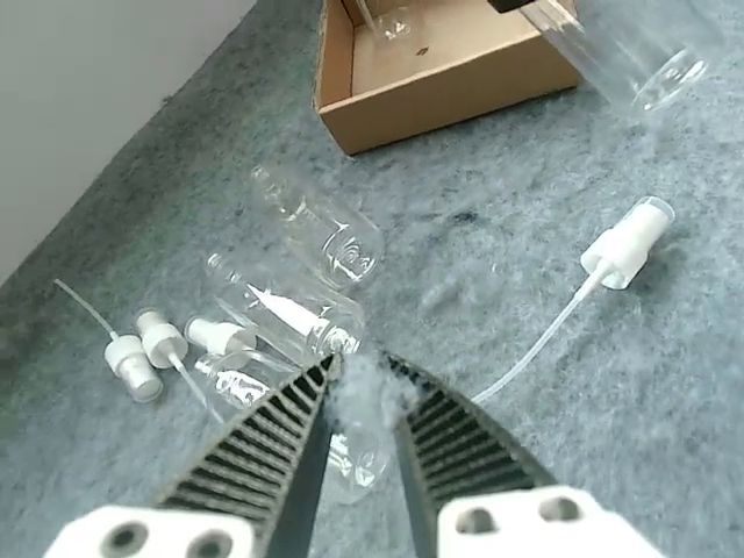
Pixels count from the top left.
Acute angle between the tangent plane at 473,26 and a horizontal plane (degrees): 0°
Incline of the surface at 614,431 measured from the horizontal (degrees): 0°
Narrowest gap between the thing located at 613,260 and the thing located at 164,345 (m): 0.155 m
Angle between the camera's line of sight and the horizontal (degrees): 52°
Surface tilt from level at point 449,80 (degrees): 89°
